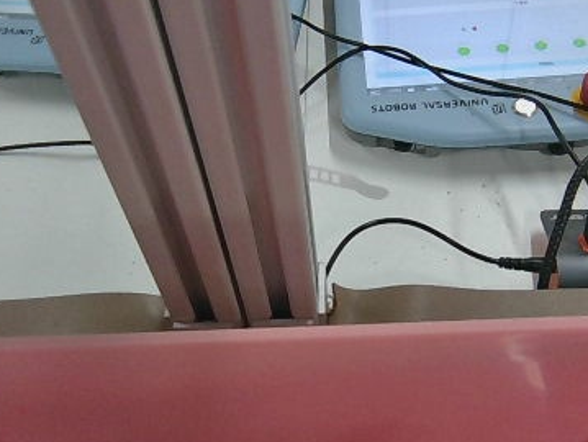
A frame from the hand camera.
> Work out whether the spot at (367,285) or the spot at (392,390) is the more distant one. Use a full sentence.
Of the two, the spot at (367,285) and the spot at (392,390), the farther is the spot at (367,285).
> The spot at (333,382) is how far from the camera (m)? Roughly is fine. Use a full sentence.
The spot at (333,382) has a depth from the camera of 0.25 m.
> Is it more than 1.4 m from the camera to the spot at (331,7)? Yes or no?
no
